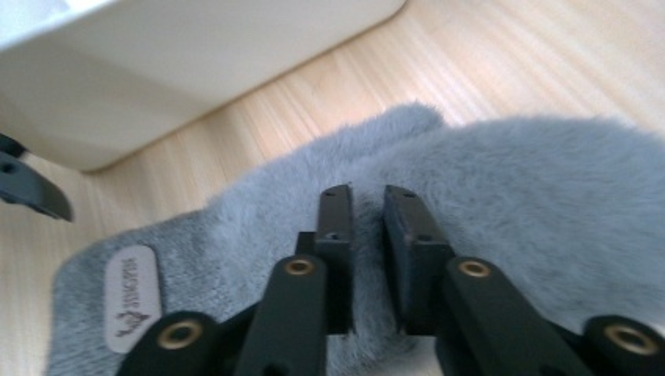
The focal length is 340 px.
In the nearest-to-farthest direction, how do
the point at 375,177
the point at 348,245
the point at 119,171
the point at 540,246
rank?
the point at 348,245 < the point at 540,246 < the point at 375,177 < the point at 119,171

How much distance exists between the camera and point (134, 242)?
0.404 feet

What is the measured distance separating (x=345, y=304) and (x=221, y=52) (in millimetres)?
152

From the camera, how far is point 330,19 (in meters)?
0.195

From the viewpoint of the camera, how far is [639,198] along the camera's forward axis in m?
0.103

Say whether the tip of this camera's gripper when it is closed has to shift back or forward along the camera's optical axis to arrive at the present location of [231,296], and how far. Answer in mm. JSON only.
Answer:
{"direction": "back", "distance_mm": 18}

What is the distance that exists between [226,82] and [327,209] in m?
0.140

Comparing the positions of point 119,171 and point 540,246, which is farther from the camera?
point 119,171

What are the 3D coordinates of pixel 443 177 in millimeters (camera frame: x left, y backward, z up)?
(-37, -115, 3)

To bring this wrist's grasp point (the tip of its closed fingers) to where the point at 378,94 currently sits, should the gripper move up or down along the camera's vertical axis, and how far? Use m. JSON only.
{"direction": "up", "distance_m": 0.063}

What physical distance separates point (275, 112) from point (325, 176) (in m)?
0.102

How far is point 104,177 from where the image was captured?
0.708 feet

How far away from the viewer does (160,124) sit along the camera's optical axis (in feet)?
0.661

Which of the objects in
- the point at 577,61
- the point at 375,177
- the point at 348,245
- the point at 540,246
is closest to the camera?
the point at 348,245

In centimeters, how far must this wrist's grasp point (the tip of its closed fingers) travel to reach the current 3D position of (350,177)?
1.6

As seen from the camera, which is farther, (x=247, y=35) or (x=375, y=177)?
(x=247, y=35)

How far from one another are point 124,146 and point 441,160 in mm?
183

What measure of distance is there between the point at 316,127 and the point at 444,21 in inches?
4.37

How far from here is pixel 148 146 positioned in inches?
8.63

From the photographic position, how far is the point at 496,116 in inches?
7.45

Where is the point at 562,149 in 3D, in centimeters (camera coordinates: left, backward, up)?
(-8.3, -12.3, 1.4)

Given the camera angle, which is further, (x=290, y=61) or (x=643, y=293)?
(x=290, y=61)

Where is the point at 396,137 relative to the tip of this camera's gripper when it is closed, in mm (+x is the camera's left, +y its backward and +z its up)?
(-18, -31, 28)

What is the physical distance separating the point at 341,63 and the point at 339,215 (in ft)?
0.523

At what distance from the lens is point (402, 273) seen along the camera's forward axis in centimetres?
7.8

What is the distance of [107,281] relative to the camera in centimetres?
11.4

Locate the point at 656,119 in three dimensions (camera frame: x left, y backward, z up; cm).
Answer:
(-16.6, -17.4, 3.5)
